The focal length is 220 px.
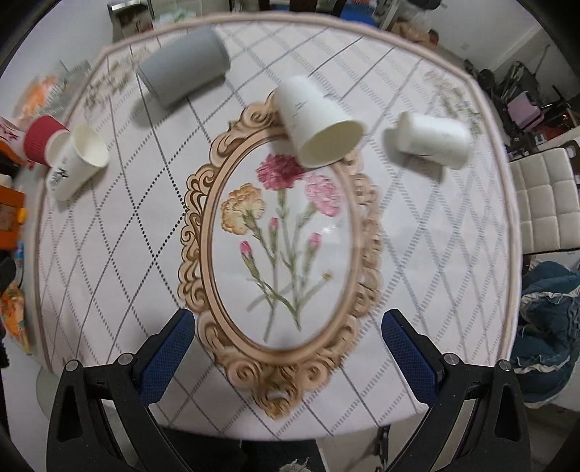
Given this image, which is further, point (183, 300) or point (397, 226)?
point (397, 226)

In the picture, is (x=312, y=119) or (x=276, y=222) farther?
(x=276, y=222)

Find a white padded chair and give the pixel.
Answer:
(544, 203)

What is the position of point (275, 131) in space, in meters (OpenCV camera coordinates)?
(-0.014, -0.119, 0.214)

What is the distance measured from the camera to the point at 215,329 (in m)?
0.194

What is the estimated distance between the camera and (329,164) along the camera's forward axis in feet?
0.690

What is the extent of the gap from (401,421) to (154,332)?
0.320 metres

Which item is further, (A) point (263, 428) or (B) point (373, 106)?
(B) point (373, 106)

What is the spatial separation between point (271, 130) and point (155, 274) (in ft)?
0.622

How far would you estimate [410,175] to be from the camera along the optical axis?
0.222m

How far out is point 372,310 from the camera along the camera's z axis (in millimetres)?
206

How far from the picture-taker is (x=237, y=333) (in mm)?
195

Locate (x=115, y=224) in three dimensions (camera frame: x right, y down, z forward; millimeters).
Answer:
(-193, -23, 193)

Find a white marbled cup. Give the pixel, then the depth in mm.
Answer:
(433,140), 181 mm

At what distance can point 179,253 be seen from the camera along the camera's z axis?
0.197 meters

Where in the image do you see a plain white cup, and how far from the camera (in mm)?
[319, 123], 156 mm

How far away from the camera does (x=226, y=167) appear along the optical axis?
0.207 meters

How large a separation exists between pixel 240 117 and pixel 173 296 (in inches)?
7.84

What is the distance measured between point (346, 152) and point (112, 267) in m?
0.272

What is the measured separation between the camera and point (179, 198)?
0.201 metres
